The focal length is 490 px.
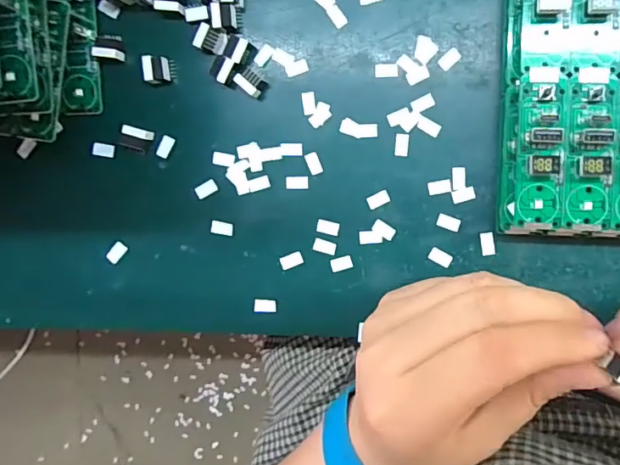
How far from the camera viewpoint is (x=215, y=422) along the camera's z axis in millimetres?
1089

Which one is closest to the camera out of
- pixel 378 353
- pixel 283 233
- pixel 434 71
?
pixel 378 353

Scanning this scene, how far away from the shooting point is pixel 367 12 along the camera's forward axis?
246mm

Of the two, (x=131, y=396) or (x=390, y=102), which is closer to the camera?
(x=390, y=102)

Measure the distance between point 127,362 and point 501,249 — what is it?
102.7cm

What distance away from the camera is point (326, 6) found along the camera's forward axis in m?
0.250

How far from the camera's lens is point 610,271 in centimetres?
23.1

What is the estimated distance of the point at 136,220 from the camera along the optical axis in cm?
28.7

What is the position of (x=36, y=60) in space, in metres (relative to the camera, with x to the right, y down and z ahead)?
(-0.125, -0.080, 0.248)

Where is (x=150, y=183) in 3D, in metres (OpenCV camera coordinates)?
(-0.084, -0.027, 0.282)

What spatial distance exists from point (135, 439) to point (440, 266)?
1.067 metres

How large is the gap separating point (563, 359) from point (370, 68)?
0.559 ft

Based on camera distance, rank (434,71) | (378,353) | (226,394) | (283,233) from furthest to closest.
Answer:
(226,394), (283,233), (434,71), (378,353)

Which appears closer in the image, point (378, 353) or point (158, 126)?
point (378, 353)

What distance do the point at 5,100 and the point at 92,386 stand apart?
1024 millimetres

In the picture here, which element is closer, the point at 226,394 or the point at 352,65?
the point at 352,65

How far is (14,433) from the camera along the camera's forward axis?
119.5 centimetres

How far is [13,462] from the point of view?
3.944ft

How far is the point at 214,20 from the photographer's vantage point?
0.256m

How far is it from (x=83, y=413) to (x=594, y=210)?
3.916 ft

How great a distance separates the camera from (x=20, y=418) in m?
1.189

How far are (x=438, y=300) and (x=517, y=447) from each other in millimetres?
88

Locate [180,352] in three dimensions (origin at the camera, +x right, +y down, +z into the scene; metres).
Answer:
(-0.261, 0.247, 1.094)
